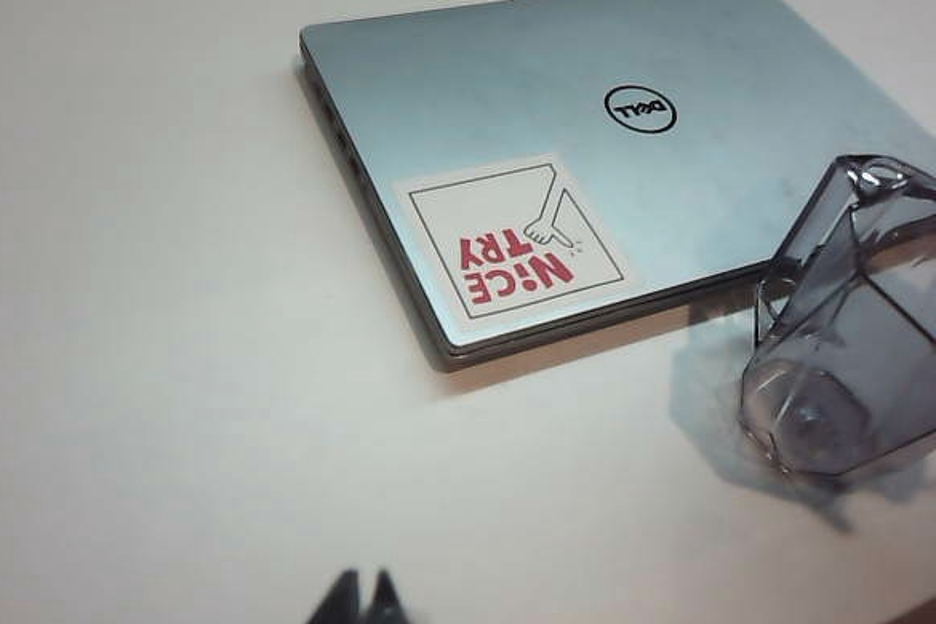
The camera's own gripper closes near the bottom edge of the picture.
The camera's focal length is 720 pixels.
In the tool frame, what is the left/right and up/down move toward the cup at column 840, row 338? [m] Right by 0.149 m / down by 0.054 m.
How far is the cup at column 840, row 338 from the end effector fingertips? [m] 0.221 m.
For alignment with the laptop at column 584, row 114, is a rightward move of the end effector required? Yes.
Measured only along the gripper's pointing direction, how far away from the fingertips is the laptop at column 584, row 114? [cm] 33.1 cm.
